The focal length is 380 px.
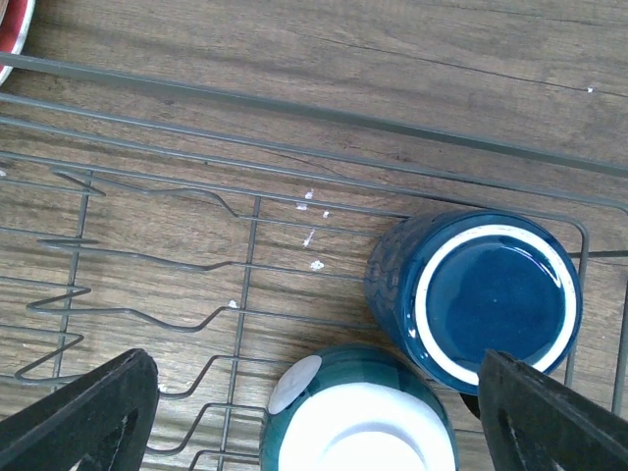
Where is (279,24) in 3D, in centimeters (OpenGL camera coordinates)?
(-2.3, 15.0, -27.0)

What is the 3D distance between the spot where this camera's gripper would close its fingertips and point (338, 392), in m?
0.112

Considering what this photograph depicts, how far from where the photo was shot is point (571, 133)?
0.915ft

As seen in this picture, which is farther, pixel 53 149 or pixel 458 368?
pixel 53 149

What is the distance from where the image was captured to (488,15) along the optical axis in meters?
0.278

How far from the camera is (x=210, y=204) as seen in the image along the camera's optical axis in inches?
10.41

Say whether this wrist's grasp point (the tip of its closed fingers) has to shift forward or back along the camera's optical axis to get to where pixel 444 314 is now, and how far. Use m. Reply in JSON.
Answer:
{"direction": "forward", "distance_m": 0.066}

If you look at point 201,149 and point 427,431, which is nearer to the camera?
point 427,431

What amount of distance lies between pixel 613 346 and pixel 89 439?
13.26 inches

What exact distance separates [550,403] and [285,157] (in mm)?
227

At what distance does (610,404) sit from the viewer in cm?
27.6

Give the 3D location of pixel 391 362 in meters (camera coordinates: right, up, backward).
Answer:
(0.046, -0.074, -0.223)

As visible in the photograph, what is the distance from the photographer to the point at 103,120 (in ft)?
0.858

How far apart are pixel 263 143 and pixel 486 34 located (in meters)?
0.182

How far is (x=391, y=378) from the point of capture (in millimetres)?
206

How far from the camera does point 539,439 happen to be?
0.232 ft

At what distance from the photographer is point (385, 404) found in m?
0.193

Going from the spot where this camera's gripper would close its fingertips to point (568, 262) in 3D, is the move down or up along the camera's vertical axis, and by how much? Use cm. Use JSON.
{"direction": "up", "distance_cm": 2.3}

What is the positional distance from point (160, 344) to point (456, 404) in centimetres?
21.2

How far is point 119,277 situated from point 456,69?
28.0cm

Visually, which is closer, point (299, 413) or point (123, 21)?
point (299, 413)

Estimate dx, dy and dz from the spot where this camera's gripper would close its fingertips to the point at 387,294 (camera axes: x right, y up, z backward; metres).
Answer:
(0.034, 0.006, -0.088)

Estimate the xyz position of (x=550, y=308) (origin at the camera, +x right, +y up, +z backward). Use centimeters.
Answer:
(10.2, -3.1, -16.2)

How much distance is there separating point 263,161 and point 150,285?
0.115 meters

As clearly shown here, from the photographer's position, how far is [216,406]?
26.1cm

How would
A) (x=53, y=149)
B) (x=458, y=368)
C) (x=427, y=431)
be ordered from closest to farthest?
1. (x=458, y=368)
2. (x=427, y=431)
3. (x=53, y=149)

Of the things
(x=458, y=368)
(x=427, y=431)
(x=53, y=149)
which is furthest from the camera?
(x=53, y=149)
